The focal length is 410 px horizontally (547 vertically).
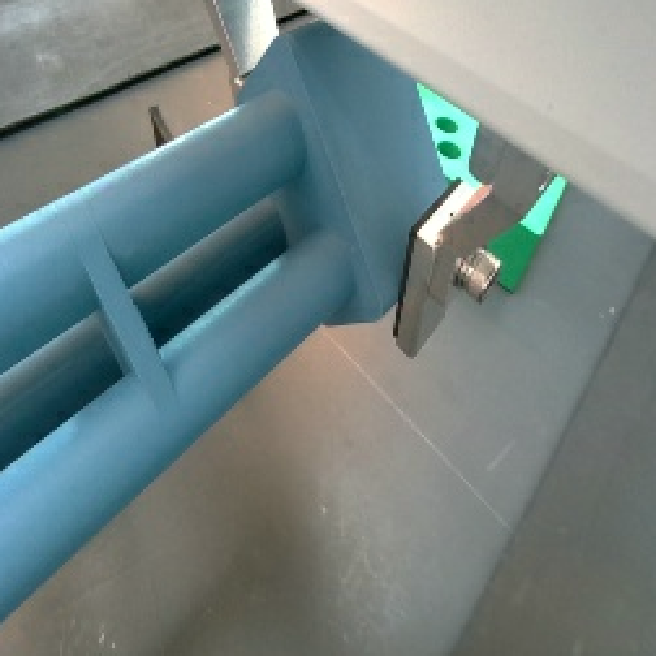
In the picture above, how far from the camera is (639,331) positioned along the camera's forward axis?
0.32 meters

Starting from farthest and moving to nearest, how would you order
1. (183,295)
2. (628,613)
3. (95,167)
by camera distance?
(95,167)
(628,613)
(183,295)

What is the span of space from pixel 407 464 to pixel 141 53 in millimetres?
441

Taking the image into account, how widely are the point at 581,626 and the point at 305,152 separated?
0.653 ft

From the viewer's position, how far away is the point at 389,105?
0.437 ft

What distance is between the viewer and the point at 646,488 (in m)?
0.22

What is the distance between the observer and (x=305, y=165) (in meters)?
0.12

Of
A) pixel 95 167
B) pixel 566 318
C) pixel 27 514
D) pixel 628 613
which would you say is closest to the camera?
pixel 27 514

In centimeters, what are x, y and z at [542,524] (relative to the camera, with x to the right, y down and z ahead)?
(12.5, 8.6, 23.7)

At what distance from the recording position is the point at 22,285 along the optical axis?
7.9cm

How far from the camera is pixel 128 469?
0.09 metres

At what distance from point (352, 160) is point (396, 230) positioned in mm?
24

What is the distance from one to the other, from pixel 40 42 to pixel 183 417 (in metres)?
0.46

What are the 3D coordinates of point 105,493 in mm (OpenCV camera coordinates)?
(-50, 28, 89)

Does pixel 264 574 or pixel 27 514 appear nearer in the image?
pixel 27 514

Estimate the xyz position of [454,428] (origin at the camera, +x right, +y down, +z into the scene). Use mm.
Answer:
(87, 52, 283)

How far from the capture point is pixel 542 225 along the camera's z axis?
0.32 meters

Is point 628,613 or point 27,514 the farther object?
point 628,613

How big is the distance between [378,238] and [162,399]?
7.3 centimetres

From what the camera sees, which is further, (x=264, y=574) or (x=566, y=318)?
(x=566, y=318)

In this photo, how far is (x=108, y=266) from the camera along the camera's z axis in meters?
0.09

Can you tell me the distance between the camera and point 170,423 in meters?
0.10

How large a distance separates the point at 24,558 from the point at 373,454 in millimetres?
210
